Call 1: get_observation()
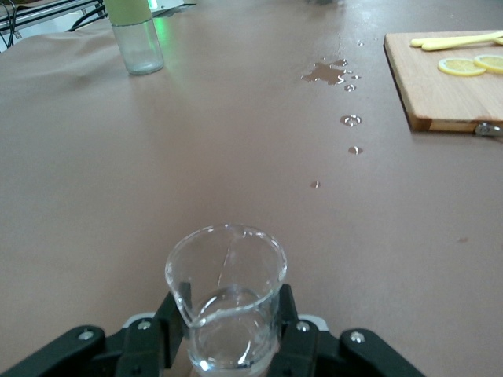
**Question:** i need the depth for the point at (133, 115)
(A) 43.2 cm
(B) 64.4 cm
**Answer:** (A)

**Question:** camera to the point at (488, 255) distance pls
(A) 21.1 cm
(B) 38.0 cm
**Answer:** (A)

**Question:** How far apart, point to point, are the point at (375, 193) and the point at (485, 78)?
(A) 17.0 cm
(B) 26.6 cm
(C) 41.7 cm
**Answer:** (B)

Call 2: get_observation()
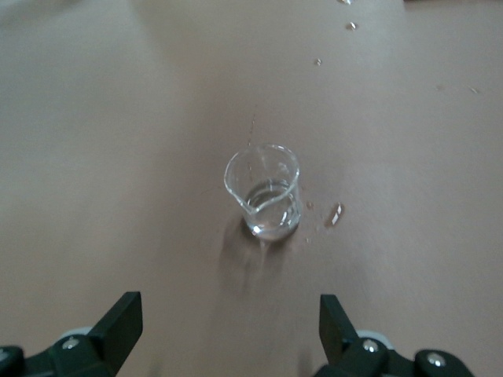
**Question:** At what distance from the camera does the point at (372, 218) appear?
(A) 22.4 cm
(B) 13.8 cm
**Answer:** (A)

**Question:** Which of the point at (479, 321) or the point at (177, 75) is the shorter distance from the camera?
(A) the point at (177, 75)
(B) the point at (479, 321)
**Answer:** (B)

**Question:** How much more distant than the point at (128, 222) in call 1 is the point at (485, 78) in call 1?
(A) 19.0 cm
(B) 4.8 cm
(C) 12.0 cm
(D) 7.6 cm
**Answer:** (C)

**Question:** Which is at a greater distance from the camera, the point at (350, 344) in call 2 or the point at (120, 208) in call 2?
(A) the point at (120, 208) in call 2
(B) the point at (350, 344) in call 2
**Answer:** (A)

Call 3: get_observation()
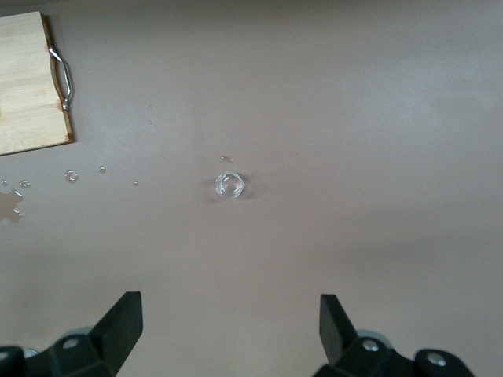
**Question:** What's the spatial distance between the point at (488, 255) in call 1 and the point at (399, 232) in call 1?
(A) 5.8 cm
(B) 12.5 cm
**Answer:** (A)

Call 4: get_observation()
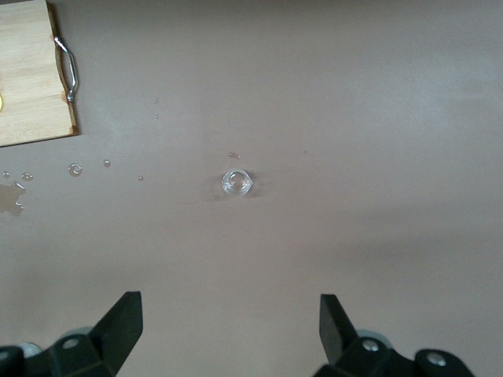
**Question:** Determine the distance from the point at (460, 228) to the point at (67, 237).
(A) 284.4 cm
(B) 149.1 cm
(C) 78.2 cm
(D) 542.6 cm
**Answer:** (C)

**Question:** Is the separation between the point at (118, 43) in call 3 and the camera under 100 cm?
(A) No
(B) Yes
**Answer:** (B)

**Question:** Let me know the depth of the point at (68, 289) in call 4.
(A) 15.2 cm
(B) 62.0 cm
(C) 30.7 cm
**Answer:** (B)

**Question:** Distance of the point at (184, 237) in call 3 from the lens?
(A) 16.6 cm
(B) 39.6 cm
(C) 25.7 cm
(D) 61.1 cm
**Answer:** (D)

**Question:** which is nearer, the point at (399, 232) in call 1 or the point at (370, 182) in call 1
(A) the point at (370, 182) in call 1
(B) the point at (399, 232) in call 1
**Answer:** (B)

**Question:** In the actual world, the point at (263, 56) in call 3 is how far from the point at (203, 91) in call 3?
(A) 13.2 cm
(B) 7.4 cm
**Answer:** (A)

